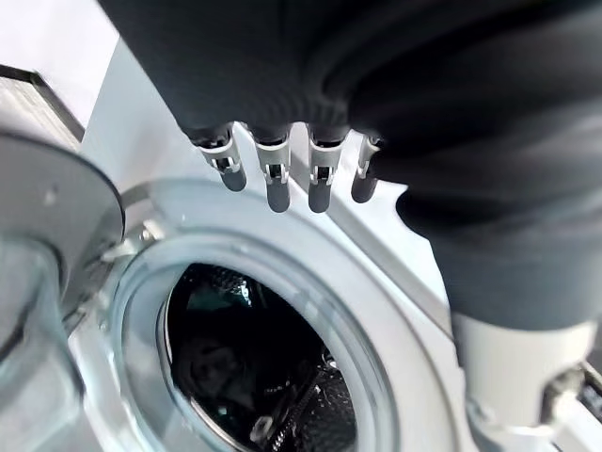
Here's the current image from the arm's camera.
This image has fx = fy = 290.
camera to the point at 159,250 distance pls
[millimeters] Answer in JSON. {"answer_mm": 316}
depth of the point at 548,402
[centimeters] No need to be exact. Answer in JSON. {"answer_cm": 8}
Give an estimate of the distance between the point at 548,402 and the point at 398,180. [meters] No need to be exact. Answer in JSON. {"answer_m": 0.08}
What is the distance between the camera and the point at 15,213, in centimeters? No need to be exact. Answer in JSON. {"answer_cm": 20}
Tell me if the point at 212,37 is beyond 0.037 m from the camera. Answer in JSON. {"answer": true}
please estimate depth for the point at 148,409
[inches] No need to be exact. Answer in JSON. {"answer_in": 17}
